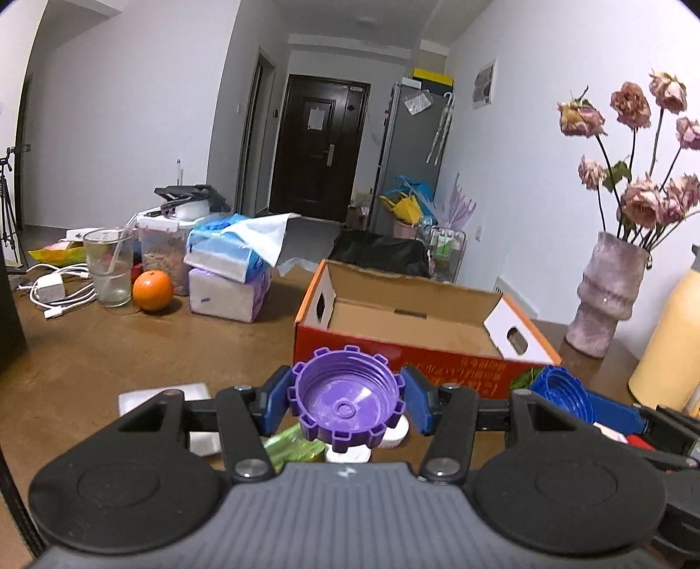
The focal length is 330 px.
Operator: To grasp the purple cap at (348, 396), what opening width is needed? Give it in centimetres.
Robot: 4.8 cm
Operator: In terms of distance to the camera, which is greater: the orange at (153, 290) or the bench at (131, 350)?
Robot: the orange
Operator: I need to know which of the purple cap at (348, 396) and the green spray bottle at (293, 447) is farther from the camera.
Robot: the green spray bottle
